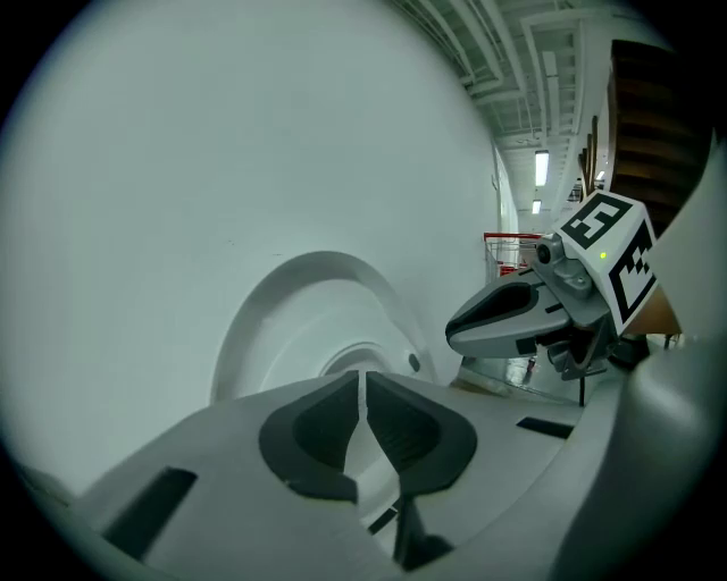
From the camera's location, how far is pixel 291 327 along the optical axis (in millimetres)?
216

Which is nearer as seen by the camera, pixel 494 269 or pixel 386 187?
pixel 386 187

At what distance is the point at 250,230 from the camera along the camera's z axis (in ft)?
0.715

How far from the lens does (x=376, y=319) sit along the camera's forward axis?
1.043ft

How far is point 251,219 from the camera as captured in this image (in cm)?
21.7

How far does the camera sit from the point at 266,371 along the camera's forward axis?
0.605ft

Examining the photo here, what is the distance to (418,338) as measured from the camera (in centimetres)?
33.9

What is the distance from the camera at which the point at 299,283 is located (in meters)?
0.227

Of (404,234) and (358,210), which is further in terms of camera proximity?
(404,234)

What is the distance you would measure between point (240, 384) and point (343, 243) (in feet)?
0.911

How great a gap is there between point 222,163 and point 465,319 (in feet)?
1.193

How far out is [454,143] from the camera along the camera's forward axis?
652 mm

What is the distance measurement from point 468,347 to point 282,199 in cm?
31.1

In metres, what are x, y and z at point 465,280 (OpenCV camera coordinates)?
(0.521, -0.034, 0.812)

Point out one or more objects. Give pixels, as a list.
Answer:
- raised seat [306, 329]

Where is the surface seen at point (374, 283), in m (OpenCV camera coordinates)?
(0.018, -0.008, 0.303)

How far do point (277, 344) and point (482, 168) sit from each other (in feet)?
5.228
